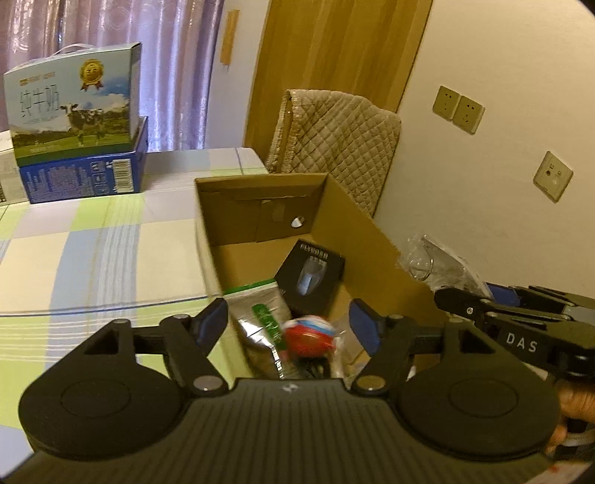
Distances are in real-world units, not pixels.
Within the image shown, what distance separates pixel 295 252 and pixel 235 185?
0.130 metres

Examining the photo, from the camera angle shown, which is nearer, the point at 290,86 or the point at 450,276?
the point at 450,276

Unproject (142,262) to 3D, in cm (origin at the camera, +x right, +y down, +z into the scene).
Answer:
(-23.1, 4.1, 39.1)

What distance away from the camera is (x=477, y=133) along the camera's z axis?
58.7cm

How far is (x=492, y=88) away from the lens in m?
0.505

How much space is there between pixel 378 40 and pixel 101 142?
2.513ft

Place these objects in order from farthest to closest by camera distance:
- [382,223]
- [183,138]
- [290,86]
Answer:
[183,138] → [382,223] → [290,86]

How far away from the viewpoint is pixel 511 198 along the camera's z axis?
527 millimetres

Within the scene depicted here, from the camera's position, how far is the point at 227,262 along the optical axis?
0.429 m

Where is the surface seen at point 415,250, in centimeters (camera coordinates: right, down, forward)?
(10.2, 1.2, 20.9)

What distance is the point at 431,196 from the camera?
77.5cm

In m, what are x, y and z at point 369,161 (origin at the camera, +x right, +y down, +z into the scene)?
(0.260, -0.245, 0.859)

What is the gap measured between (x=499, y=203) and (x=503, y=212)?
2.5 centimetres

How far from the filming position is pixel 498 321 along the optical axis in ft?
0.396

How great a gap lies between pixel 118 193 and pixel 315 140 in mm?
525

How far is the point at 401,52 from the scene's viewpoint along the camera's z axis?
0.683 metres

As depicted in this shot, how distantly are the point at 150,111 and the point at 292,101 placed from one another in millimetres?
1021

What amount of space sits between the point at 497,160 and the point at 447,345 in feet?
2.347

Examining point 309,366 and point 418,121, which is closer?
point 309,366

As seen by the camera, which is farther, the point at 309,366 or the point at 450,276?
the point at 309,366

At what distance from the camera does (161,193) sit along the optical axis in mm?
524

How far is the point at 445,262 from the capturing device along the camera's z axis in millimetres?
186

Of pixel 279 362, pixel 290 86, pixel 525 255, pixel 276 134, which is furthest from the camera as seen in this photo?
pixel 276 134
